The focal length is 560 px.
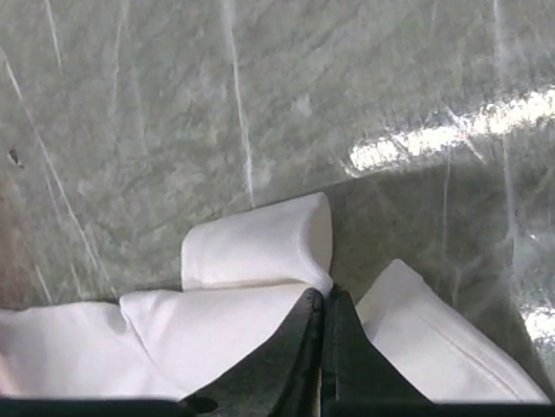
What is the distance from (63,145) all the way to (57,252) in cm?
9.1

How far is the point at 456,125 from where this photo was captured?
168 mm

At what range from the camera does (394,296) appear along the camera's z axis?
197mm

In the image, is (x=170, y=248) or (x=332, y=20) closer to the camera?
(x=332, y=20)

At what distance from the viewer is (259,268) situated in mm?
236

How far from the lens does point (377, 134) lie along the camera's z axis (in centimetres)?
19.0

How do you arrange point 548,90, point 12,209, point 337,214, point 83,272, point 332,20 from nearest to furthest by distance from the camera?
point 548,90
point 332,20
point 337,214
point 83,272
point 12,209

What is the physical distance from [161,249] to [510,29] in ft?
0.71

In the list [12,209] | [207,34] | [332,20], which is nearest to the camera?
[332,20]

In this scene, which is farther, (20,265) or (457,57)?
(20,265)

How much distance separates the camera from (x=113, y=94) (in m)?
0.30

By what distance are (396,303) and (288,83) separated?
9.2 centimetres

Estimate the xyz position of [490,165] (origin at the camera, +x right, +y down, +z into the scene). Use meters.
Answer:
(0.064, -0.013, 0.163)

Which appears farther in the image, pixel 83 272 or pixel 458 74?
pixel 83 272

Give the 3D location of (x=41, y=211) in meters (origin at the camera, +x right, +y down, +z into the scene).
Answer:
(-0.162, 0.002, 0.410)

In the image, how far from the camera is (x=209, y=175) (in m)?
0.26

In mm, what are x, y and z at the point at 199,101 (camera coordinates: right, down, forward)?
(-33, -47, 254)

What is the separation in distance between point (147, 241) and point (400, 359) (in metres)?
0.17

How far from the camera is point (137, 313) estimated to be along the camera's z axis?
33.1 centimetres

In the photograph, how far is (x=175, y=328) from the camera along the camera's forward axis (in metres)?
0.30

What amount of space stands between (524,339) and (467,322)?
20 millimetres

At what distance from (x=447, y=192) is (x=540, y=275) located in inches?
1.52

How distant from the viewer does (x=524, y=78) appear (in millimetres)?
150
